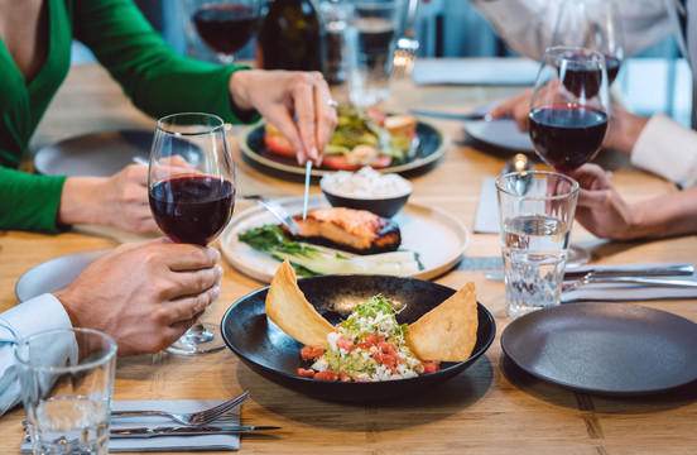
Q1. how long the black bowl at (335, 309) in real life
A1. 0.25 metres

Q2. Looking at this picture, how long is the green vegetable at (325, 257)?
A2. 0.20 metres

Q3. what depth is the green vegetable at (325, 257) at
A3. 1.41 metres

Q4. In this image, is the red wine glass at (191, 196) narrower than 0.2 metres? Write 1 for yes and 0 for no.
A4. 1

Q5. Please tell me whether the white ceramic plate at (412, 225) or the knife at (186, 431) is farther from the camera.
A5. the white ceramic plate

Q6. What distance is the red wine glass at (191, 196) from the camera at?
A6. 1.18 metres

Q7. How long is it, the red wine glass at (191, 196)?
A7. 0.22 metres

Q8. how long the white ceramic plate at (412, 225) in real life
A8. 0.28 metres

